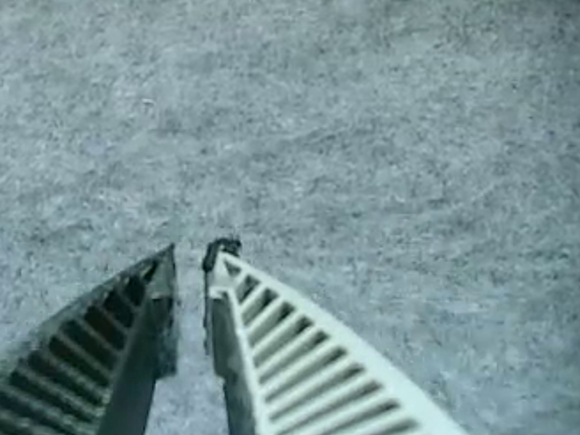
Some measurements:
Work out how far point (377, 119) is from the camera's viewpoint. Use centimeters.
21.9
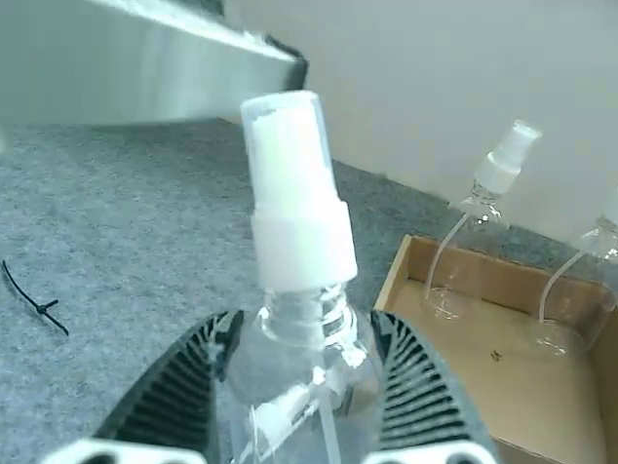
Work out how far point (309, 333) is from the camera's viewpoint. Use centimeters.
10.0
